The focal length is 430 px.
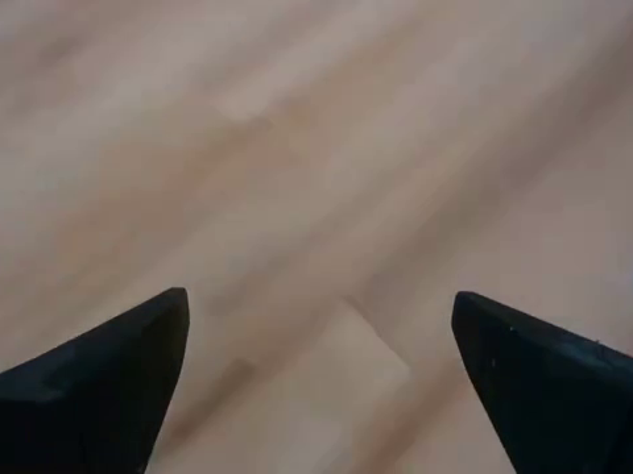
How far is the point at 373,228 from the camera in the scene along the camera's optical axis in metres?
0.21

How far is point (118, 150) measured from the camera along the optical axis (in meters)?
0.19

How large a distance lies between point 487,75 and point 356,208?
0.371ft

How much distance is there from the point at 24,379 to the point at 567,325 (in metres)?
0.23

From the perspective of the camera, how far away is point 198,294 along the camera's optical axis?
18.3cm

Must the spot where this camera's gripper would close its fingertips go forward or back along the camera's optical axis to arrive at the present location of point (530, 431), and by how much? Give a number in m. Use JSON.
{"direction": "back", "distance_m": 0.028}

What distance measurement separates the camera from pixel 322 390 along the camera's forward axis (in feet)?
0.60

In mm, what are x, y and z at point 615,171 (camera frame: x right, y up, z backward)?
(162, 35, -241)

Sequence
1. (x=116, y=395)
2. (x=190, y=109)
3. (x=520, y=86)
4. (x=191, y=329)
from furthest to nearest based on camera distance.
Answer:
1. (x=520, y=86)
2. (x=190, y=109)
3. (x=191, y=329)
4. (x=116, y=395)

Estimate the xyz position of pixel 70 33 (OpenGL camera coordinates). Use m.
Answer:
(-0.122, 0.101, -0.203)

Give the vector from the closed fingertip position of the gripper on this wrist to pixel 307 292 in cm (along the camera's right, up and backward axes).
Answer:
(-0.8, -0.5, -8.2)

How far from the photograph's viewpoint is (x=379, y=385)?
0.19m

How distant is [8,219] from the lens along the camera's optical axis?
0.18 metres

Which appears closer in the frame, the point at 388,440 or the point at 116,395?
the point at 116,395

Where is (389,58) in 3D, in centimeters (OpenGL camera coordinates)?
(3.9, 9.6, -23.3)

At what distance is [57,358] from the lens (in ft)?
0.21

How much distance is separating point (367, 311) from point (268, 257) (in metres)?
0.05

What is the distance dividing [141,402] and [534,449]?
7.4cm

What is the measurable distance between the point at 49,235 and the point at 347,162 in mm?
140

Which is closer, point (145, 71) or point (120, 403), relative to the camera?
point (120, 403)

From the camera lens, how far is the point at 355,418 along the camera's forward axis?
0.599 feet

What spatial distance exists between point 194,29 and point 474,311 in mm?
196

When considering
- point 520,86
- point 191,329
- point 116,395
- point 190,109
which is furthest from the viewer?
point 520,86

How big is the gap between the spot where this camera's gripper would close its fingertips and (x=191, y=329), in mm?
92

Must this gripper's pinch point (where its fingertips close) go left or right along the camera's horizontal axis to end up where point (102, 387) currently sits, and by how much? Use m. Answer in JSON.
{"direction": "left", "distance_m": 0.036}

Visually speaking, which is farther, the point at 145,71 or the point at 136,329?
the point at 145,71

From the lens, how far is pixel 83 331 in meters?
0.17
